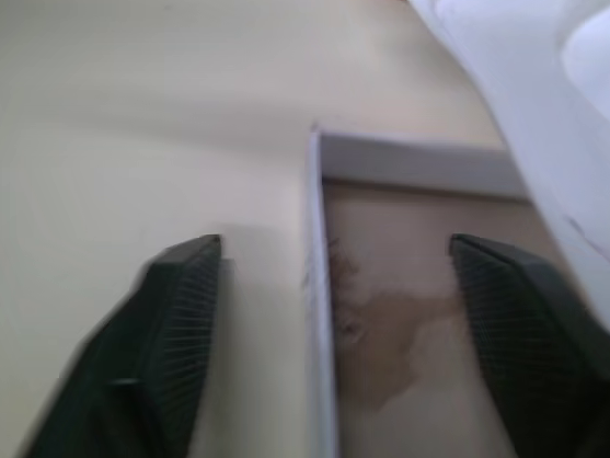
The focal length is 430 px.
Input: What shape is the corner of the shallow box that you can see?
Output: It is roughly a right angle.
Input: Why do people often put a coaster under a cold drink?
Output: It keeps moisture from the glass from marking the table.
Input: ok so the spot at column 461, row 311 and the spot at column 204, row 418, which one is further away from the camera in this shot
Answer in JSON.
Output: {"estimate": "spot at column 461, row 311"}
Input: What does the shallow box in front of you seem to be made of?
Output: It seems to be made of cardboard.
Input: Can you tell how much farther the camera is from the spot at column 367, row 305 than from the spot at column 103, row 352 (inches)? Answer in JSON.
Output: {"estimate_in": 1.8}
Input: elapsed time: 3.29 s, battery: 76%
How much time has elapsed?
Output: 3.29 seconds have elapsed.
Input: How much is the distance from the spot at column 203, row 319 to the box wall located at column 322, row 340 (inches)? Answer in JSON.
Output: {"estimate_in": 0.9}
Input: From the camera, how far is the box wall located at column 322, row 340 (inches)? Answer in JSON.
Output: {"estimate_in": 3.3}
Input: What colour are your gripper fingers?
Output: They are black.
